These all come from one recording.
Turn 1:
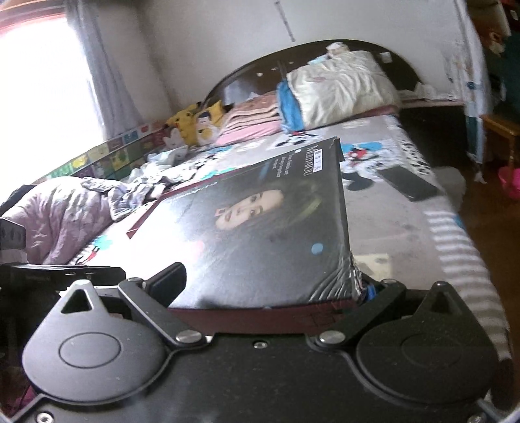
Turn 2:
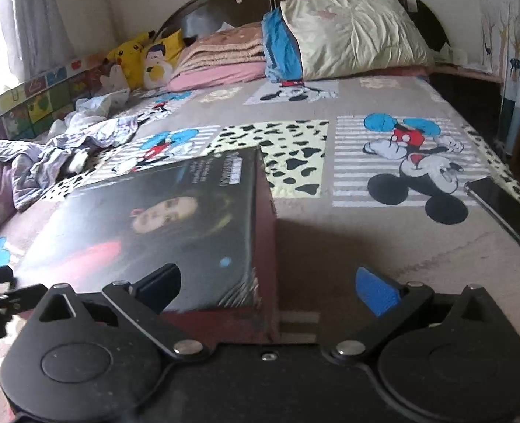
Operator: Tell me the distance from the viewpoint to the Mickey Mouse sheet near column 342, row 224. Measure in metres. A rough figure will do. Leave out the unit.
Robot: 0.33
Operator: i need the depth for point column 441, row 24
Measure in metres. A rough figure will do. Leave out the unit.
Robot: 1.03
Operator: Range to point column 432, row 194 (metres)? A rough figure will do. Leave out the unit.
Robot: 0.33
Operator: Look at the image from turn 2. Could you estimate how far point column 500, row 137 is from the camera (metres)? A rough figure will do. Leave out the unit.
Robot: 1.03
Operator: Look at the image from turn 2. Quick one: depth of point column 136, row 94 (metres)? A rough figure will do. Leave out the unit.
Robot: 1.42
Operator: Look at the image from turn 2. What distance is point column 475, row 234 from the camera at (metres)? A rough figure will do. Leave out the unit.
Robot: 0.26
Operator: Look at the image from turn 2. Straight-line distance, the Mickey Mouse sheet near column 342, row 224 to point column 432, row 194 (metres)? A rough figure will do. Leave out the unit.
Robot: 0.14
